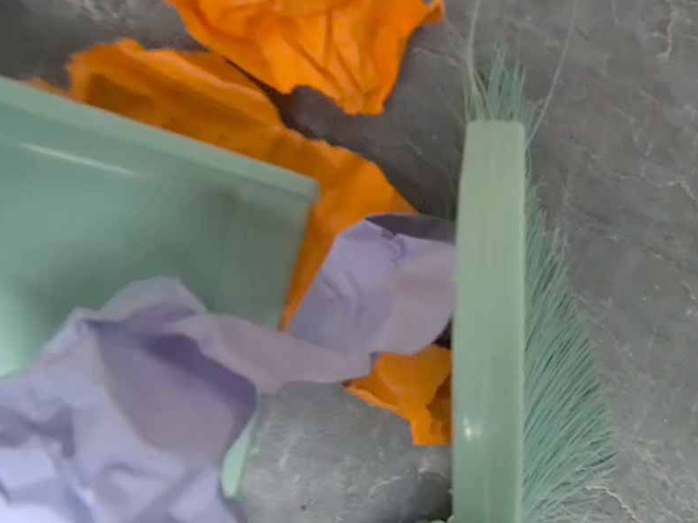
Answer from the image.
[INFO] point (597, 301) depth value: 7.1 inches
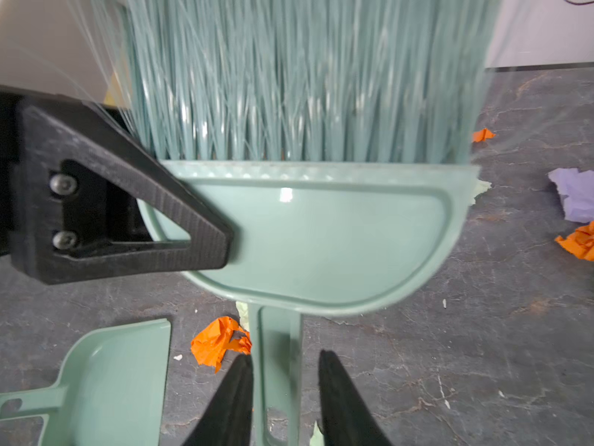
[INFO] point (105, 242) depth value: 4.1 inches
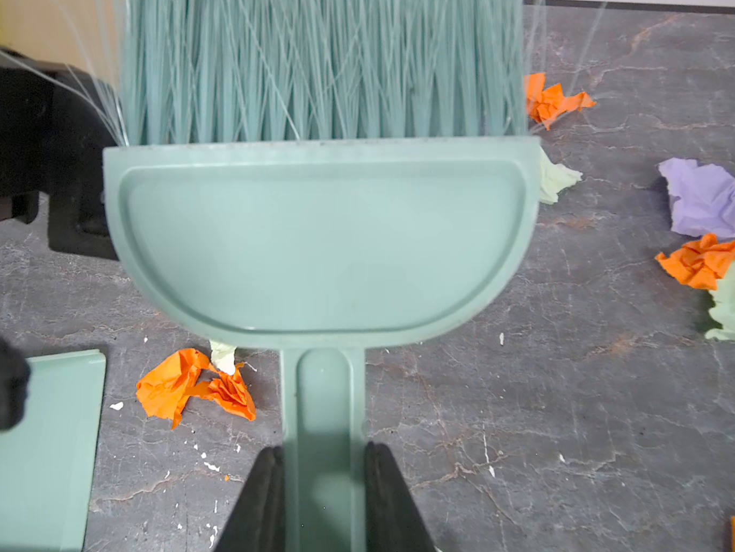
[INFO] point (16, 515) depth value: 10.1 inches
